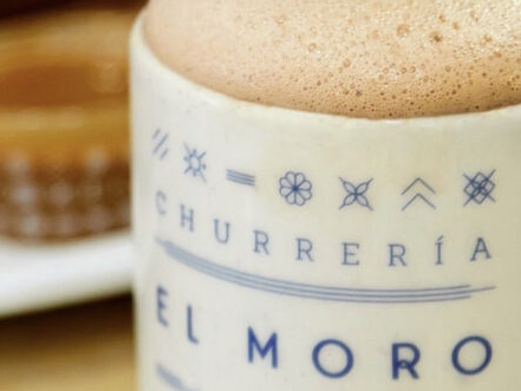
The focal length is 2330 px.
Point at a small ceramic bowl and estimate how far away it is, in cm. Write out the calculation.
Position in the image: (37, 122)
Edges: (15, 23), (62, 239)
Span in pixels = √((62 - 15)² + (239 - 23)²) = 221 px
True span ≈ 5.2 cm
Depth = focal length × true span / span in pixels = 2330 × 5.2 / 221 = 54.8 cm
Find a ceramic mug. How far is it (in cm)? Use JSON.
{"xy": [428, 343], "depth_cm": 37.5}
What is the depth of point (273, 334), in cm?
37.8
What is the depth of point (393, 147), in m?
0.36
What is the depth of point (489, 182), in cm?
36.9
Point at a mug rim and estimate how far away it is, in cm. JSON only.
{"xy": [395, 122], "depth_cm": 36.3}
